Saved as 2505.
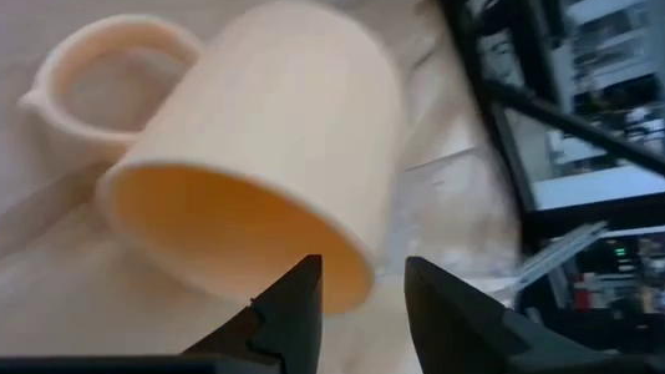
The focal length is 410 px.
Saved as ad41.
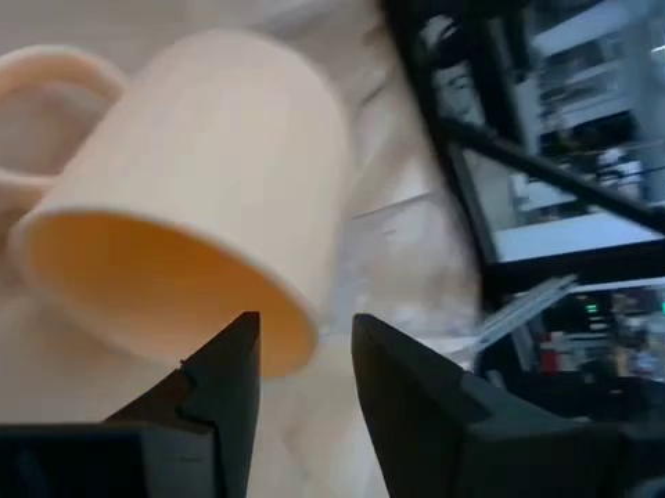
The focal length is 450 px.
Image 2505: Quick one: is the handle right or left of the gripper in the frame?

left

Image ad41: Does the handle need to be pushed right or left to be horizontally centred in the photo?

right

